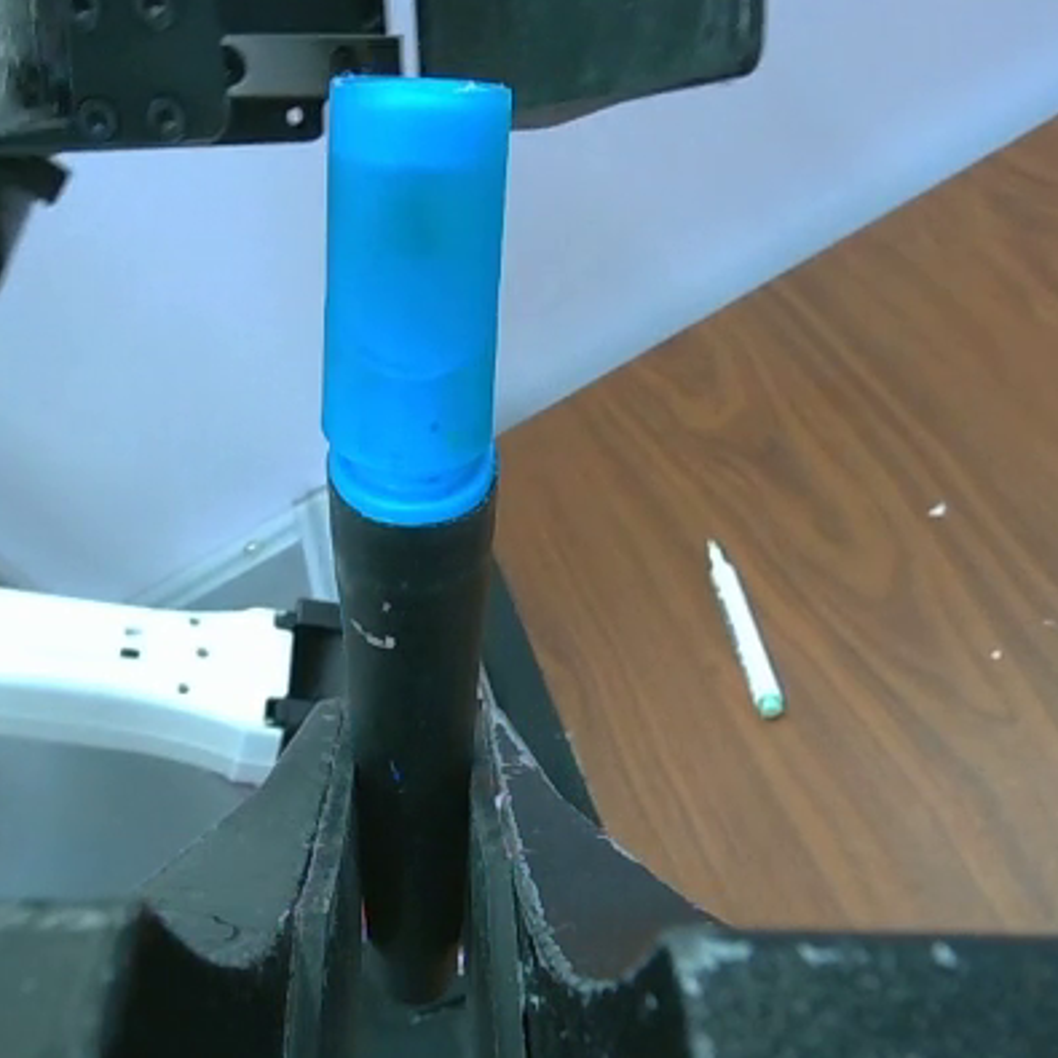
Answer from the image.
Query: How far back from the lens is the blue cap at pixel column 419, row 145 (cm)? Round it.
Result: 8 cm
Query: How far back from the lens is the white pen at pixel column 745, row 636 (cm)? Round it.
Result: 53 cm
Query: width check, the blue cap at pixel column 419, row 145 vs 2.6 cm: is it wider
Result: No
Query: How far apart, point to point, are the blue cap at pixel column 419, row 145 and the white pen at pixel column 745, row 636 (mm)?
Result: 482 mm
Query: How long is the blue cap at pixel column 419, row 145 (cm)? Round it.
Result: 4 cm
